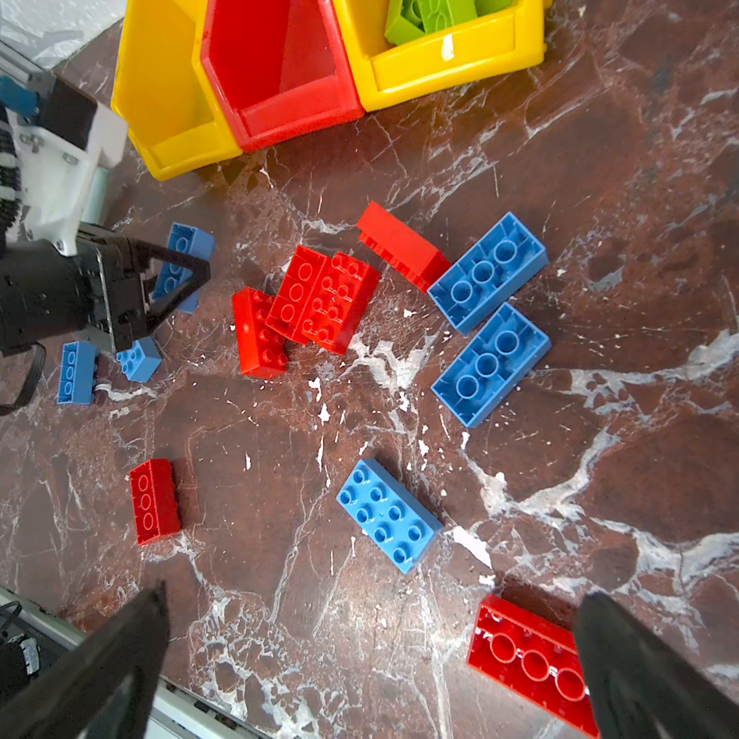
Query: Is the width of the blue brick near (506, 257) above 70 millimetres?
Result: nope
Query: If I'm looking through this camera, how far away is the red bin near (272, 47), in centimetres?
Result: 37.3
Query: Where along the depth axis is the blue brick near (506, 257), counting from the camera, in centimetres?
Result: 25.5
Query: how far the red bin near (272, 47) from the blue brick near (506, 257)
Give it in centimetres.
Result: 29.1
